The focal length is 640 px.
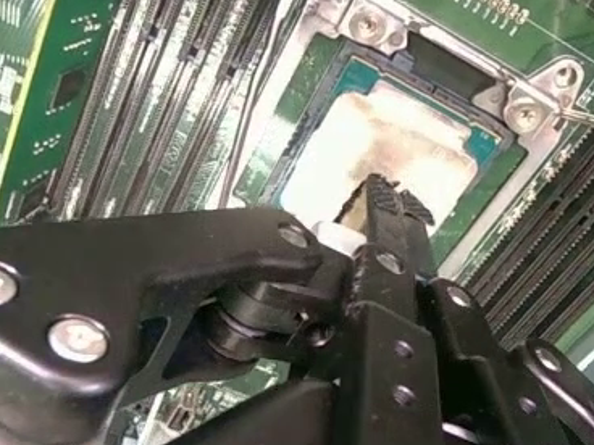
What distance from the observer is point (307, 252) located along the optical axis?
11.3 centimetres

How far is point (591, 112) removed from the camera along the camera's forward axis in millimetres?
165

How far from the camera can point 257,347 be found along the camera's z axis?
108 millimetres

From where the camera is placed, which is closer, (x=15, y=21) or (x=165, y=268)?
(x=165, y=268)

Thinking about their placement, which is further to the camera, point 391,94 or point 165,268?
point 391,94

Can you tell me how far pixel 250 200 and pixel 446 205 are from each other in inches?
2.14

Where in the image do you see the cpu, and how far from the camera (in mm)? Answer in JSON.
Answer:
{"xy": [383, 141], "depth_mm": 165}

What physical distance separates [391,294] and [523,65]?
8.3 cm

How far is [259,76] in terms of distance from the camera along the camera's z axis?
16.6cm

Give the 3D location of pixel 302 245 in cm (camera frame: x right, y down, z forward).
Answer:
(0.1, 0.4, 11.4)

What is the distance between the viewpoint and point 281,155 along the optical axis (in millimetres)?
175

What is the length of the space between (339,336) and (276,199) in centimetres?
8.7

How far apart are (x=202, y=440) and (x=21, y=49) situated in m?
0.134

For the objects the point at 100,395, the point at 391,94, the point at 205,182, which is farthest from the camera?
the point at 205,182

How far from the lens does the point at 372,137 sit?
165 millimetres

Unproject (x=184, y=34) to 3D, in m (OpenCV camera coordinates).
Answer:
(-0.027, -0.046, 0.161)

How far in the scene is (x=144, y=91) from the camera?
16.9cm

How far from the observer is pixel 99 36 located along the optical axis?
156 millimetres
